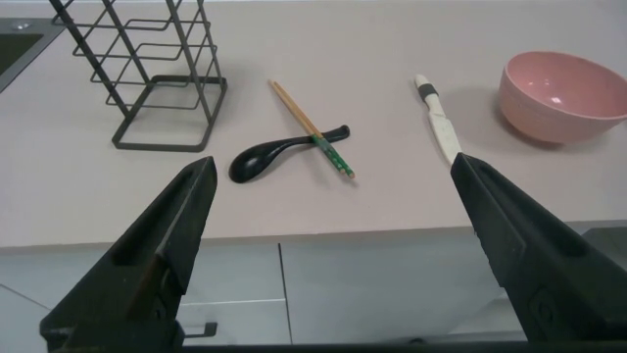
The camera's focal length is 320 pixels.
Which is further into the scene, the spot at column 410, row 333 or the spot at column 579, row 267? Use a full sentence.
Comparing how far the spot at column 410, row 333 and the spot at column 579, row 267 are from the camera, the farther is the spot at column 410, row 333.
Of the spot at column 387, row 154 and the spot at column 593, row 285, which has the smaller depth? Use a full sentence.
Of the spot at column 593, row 285 and the spot at column 387, row 154, the one nearer the lens is the spot at column 593, row 285.
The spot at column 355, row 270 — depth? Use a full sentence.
The spot at column 355, row 270 appears at a camera distance of 40.5 cm.
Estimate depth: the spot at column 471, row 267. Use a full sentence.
Looking through the camera, the spot at column 471, row 267 is about 43.2 cm away.
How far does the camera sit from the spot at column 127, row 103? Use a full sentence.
The depth of the spot at column 127, row 103 is 39.7 cm.
